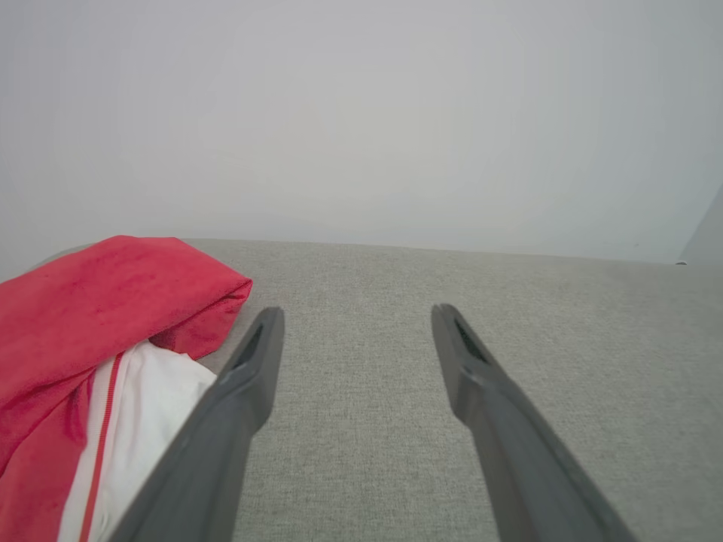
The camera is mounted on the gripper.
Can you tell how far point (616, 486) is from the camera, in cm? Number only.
21.5
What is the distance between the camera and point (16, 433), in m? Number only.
0.184
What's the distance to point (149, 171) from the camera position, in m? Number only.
0.533
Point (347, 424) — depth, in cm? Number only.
23.6
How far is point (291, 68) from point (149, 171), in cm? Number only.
25.6
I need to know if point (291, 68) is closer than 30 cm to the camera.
no
